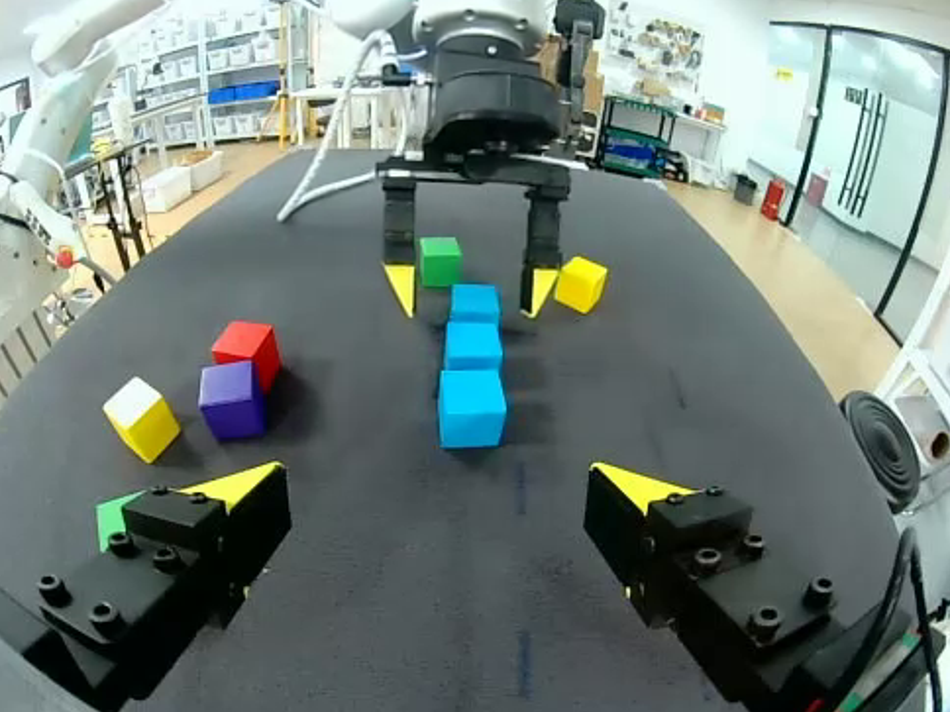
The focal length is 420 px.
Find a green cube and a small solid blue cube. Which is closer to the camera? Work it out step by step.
Green cube: at (436, 252), depth: about 32.2 cm
Small solid blue cube: at (472, 397), depth: about 20.2 cm
Comparison: 20.2 < 32.2
Closer to the camera: small solid blue cube
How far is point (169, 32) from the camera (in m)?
3.12
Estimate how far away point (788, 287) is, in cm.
213.0
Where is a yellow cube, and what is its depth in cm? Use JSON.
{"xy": [140, 416], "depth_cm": 16.4}
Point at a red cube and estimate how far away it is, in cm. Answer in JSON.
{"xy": [246, 340], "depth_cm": 22.0}
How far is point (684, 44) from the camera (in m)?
3.25
